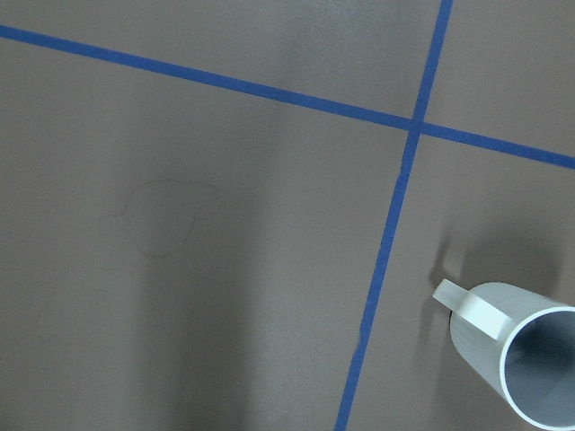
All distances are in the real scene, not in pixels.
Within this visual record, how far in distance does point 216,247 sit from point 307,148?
0.383ft

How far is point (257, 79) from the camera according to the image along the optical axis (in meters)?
0.356

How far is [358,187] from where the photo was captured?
0.360 meters

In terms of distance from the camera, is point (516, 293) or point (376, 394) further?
point (376, 394)

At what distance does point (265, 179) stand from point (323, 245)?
77mm

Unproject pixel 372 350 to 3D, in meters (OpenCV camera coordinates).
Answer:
(0.074, 0.121, 0.367)

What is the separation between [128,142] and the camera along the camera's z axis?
360 mm

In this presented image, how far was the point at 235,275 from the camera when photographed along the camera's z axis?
14.37 inches

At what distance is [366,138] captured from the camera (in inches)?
14.08

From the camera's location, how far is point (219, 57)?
0.355 meters

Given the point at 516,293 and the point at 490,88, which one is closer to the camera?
the point at 516,293

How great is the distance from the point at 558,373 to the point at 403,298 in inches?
4.98

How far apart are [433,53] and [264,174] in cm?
17.7

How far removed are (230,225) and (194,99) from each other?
11.3 cm

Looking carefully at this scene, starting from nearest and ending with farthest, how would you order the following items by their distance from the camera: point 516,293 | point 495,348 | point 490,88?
point 495,348 → point 516,293 → point 490,88

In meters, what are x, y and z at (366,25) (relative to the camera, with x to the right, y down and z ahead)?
(0.066, -0.160, 0.353)

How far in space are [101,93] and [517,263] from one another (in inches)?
15.34

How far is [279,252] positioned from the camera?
0.364 meters

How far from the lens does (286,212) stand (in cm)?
36.2

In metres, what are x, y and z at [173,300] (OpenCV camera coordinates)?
(-0.101, 0.076, 0.367)

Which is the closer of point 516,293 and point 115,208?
point 516,293

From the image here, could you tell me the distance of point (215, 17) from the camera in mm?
353

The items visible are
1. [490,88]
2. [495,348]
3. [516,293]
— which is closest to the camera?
[495,348]
